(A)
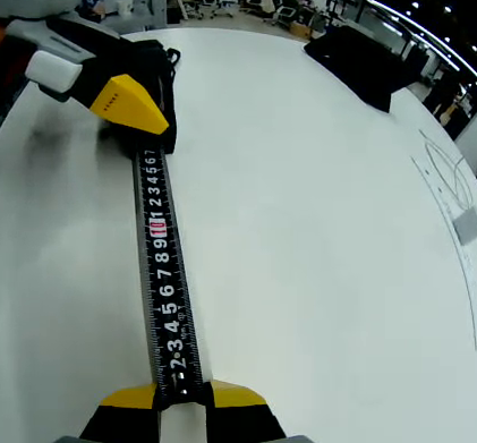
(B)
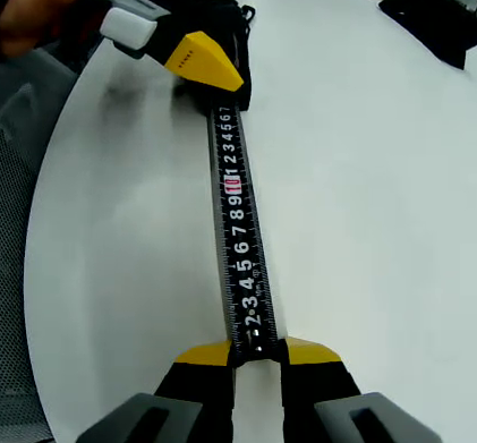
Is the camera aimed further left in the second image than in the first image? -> Yes
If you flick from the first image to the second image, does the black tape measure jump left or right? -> Right
